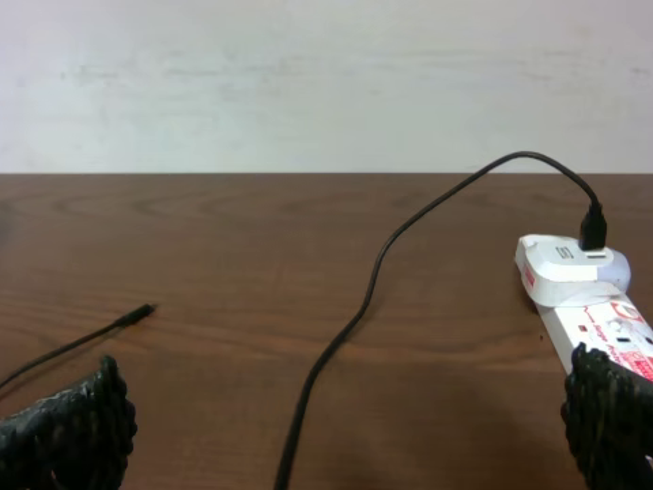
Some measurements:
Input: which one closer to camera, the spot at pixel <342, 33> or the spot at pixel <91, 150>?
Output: the spot at pixel <342, 33>
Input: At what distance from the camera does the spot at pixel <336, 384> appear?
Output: 12.0 inches
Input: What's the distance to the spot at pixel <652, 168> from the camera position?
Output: 22.0 inches
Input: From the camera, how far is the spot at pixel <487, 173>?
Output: 23.1 inches
